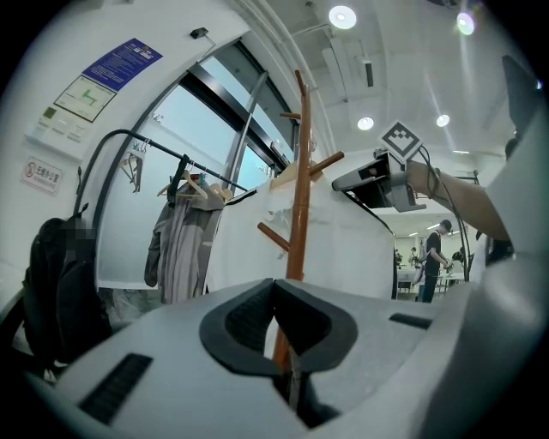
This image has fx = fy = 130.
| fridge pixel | Fridge not visible. |
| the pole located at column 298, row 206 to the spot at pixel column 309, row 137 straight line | 194 mm. |
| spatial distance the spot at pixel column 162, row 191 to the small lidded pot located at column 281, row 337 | Not in view. |
